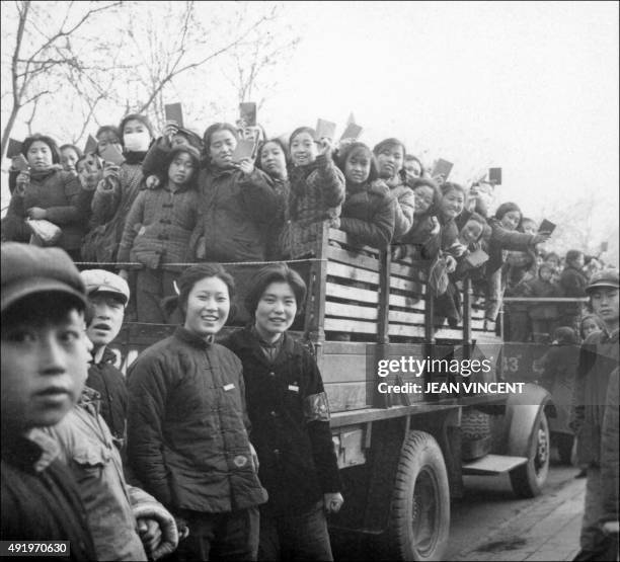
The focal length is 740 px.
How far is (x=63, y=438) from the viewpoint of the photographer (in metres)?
1.11

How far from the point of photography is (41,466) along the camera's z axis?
92cm

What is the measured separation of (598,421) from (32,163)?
453 centimetres

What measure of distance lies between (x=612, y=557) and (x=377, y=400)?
8.55 ft

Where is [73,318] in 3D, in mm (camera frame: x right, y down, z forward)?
(-281, 45, 884)

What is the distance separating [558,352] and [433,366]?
315 cm

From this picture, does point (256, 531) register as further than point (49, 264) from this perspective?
Yes

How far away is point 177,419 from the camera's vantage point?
8.43 ft

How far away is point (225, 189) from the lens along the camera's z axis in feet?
14.0

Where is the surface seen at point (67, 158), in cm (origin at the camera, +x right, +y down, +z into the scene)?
(-201, -101, 616)

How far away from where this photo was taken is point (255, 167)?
14.0 ft

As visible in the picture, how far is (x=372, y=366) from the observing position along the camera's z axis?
4.34 meters

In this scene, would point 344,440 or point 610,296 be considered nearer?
point 610,296

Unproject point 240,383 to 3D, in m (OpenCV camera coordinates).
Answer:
(-0.26, 0.38, 2.79)

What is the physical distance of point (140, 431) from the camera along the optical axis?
2451mm

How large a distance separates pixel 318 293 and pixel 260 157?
4.13 feet

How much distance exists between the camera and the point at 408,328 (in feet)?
15.8

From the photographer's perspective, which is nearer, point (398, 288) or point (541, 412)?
point (398, 288)

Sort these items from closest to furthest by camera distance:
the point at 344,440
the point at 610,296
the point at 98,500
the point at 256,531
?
the point at 98,500, the point at 610,296, the point at 256,531, the point at 344,440

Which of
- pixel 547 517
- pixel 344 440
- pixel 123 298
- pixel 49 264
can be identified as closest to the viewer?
pixel 49 264

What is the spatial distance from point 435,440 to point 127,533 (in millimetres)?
3996

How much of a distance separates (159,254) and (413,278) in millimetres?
1655

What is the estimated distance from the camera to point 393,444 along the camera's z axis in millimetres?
4520
